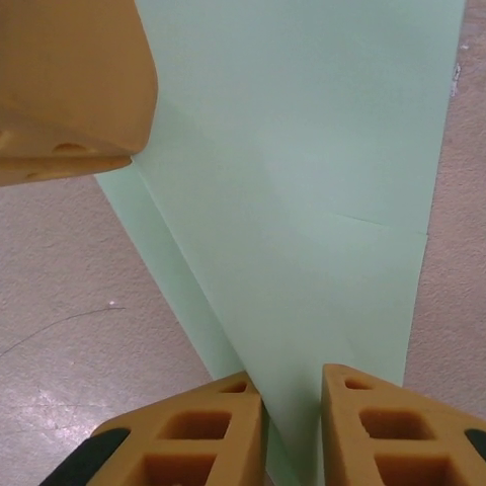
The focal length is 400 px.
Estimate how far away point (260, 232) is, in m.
0.110
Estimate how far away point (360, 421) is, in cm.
6.9
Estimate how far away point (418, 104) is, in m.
0.115
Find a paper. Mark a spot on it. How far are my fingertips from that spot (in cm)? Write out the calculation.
Where the fingertips would meet: at (297, 384), depth ~ 9.4 cm
Paper: at (281, 179), depth ~ 11.2 cm
Forward = object depth - fingertip depth = 11.2 - 9.4 = 1.8 cm
Right of the fingertips ~ -0.4 cm
Down from the fingertips ~ -5.1 cm
Straight-line distance = sqrt(forward**2 + right**2 + down**2) = sqrt(1.8**2 + (-0.4)**2 + (-5.1)**2) = 5.4 cm
